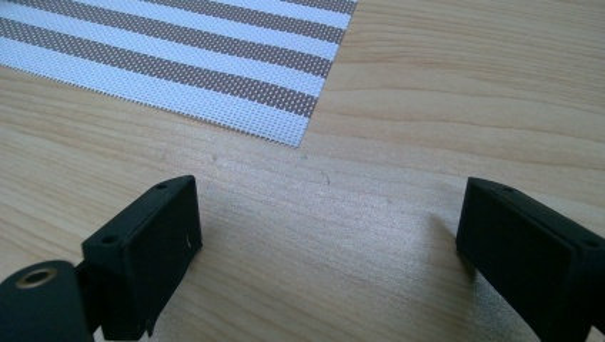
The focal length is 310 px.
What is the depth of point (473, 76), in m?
0.135
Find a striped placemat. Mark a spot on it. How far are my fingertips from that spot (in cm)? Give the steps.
Where the fingertips would meet: pixel (326, 188), depth ≈ 11.2 cm
Striped placemat: pixel (221, 60), depth ≈ 13.8 cm
Forward = object depth - fingertip depth = 13.8 - 11.2 = 2.6 cm
Right of the fingertips ≈ -4.5 cm
Down from the fingertips ≈ -5.6 cm
Distance = √(forward² + right² + down²) = √(2.6² + (-4.5)² + (-5.6)²) = 7.6 cm
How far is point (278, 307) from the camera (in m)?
0.091
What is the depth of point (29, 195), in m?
0.108
